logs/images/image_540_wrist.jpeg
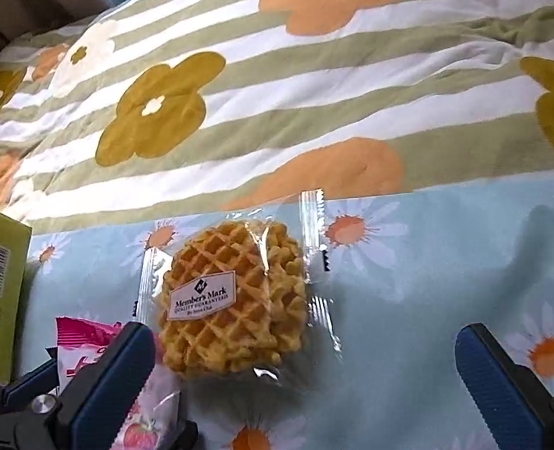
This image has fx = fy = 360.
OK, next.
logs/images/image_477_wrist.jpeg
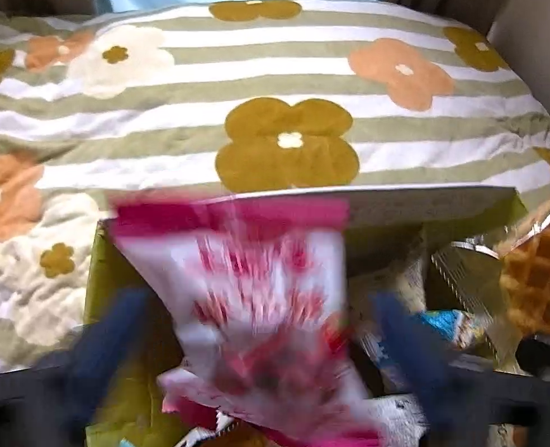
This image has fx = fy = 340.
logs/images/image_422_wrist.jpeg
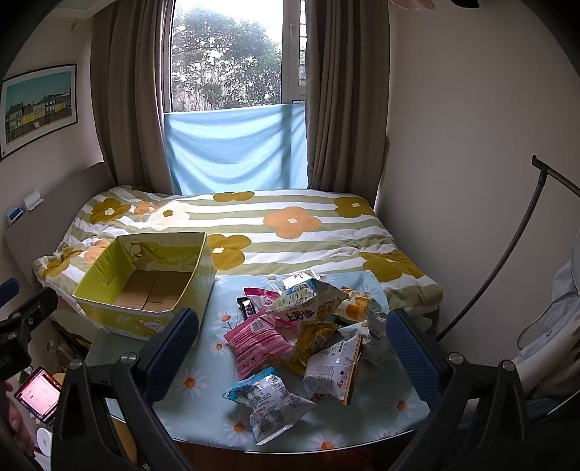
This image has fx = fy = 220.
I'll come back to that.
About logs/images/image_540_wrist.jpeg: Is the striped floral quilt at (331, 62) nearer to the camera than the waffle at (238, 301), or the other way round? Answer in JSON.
{"value": "waffle"}
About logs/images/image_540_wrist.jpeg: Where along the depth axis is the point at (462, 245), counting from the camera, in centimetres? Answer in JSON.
{"value_cm": 16.3}
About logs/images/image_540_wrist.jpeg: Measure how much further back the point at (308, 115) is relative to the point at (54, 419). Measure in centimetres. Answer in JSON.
{"value_cm": 41.2}
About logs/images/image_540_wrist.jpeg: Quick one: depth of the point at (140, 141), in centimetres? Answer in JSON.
{"value_cm": 59.6}
